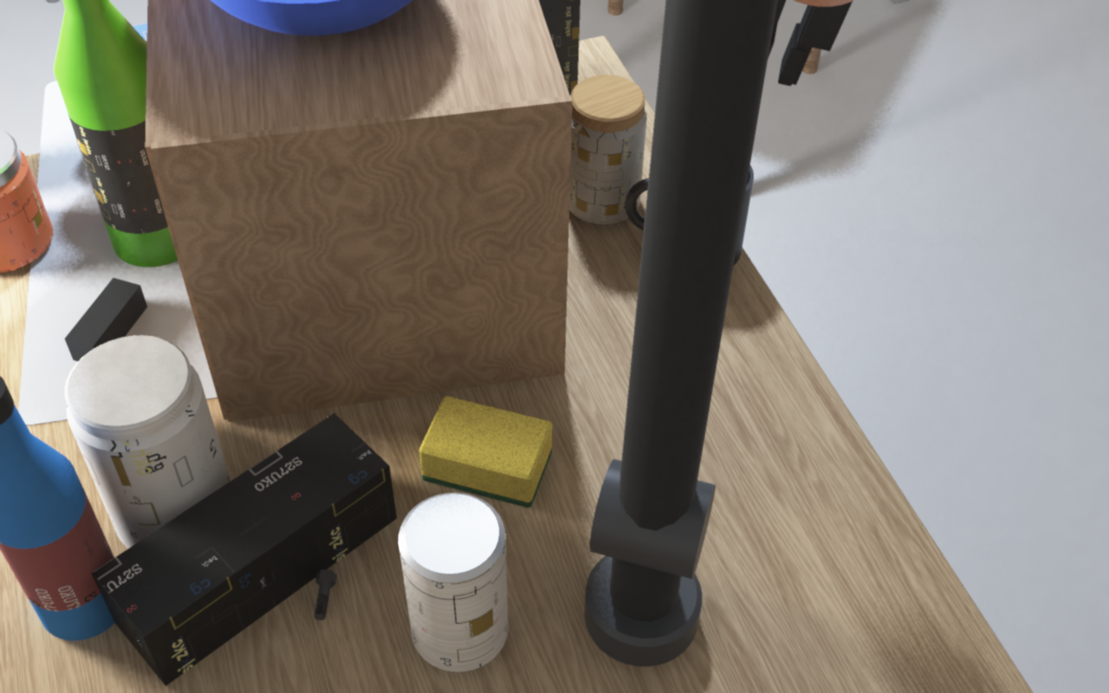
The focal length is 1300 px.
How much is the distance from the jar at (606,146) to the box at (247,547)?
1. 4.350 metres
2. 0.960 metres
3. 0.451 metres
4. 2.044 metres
3
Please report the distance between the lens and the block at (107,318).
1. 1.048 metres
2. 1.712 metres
1
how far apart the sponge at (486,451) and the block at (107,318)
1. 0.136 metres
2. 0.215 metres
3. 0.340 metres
3
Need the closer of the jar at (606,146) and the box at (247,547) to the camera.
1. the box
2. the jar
1
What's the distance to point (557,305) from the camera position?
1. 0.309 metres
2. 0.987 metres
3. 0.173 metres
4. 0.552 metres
2
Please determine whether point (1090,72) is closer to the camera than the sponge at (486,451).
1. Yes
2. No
2
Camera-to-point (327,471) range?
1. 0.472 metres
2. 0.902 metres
2
